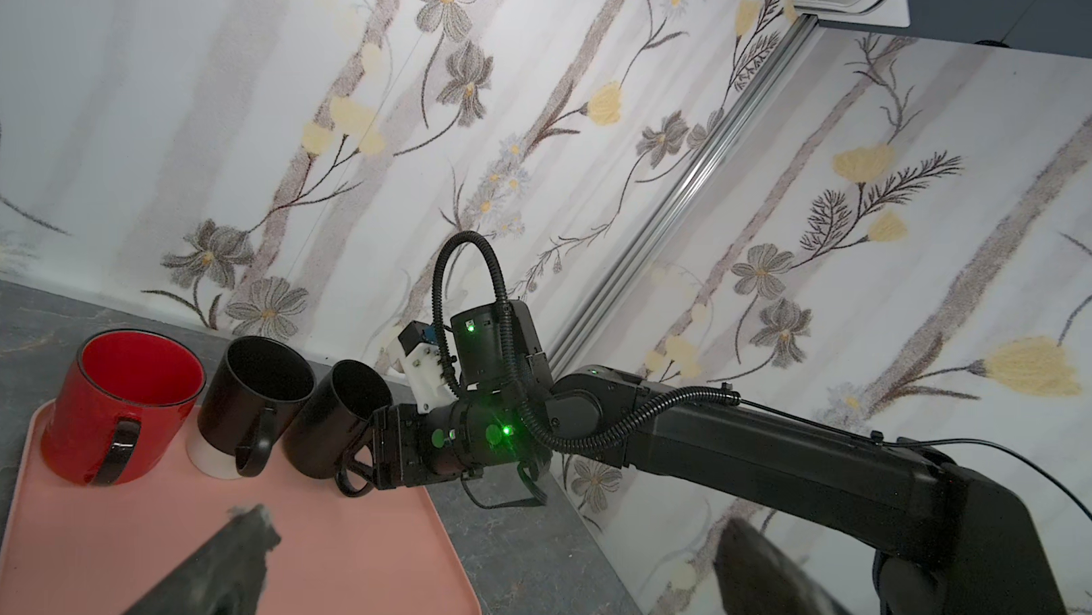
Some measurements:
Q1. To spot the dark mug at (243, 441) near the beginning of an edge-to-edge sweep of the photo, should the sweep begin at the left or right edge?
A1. left

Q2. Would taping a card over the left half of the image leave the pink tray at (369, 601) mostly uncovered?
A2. no

